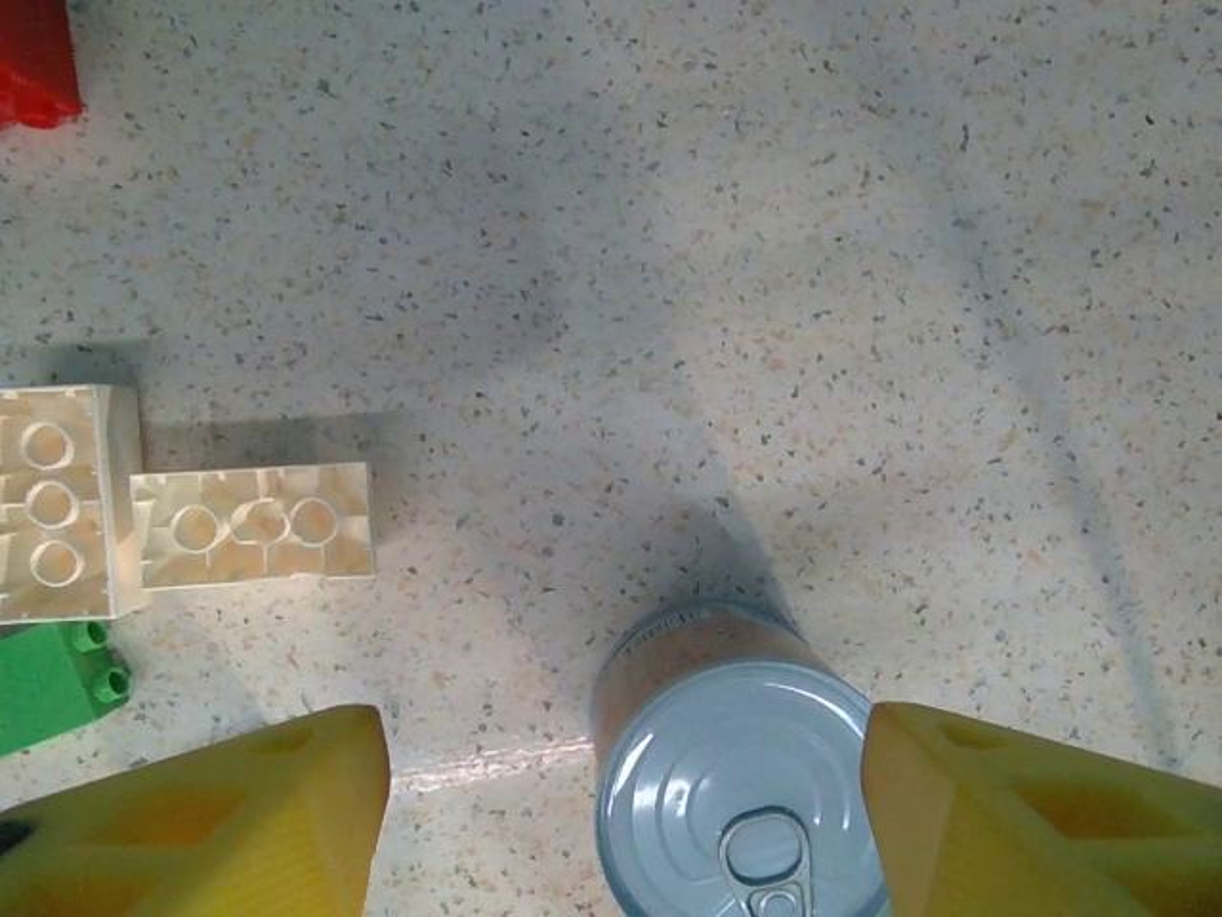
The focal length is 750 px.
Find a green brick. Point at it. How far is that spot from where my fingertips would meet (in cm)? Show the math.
Where the fingertips would meet: at (624, 744), depth ≈ 9.3 cm
Green brick: at (62, 677), depth ≈ 20.9 cm
Forward = object depth − fingertip depth = 20.9 − 9.3 = 11.6 cm
Right of the fingertips ≈ -15.8 cm
Down from the fingertips ≈ 2.5 cm
Total distance = √(forward² + right² + down²) = √(11.6² + (-15.8)² + 2.5²) = 19.8 cm
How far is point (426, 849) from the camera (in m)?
0.23
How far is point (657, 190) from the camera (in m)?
0.22
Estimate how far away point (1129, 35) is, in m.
0.23
